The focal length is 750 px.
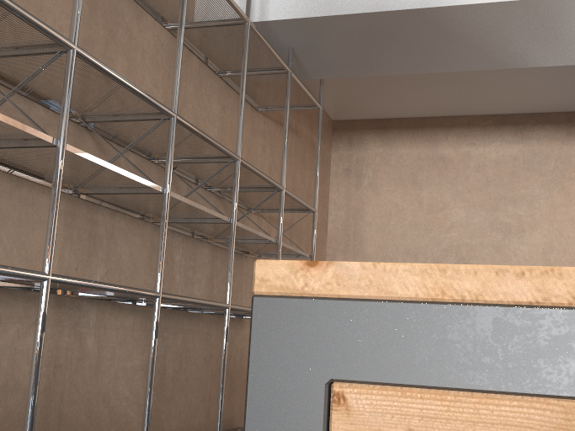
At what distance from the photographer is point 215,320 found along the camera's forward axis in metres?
3.62

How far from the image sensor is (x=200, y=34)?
3.18m

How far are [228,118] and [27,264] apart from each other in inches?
67.2

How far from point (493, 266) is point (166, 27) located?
2817mm

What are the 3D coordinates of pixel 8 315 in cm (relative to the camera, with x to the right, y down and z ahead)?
(-81, 29, 218)

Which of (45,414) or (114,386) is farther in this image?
(114,386)

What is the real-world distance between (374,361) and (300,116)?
453cm

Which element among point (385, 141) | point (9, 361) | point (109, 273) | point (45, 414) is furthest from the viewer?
point (385, 141)

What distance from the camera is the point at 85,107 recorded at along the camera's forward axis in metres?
2.36

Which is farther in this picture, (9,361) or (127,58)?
(127,58)

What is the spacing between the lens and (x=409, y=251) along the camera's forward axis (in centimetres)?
541

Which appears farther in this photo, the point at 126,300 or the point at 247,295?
the point at 247,295

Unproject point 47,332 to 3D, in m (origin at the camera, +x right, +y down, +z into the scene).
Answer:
(-0.76, 0.37, 2.35)

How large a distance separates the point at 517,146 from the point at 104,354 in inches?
143

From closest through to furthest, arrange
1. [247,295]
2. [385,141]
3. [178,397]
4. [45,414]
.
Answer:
[45,414] → [178,397] → [247,295] → [385,141]

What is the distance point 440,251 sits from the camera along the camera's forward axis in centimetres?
534

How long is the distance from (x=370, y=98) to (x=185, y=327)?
2517 millimetres

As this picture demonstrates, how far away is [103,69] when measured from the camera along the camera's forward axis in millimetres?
1969

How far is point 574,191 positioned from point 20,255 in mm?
4022

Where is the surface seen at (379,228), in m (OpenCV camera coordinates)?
(0.68, 0.10, 5.50)

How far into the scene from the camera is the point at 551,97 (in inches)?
195

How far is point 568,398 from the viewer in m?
0.44

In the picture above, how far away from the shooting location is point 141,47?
115 inches
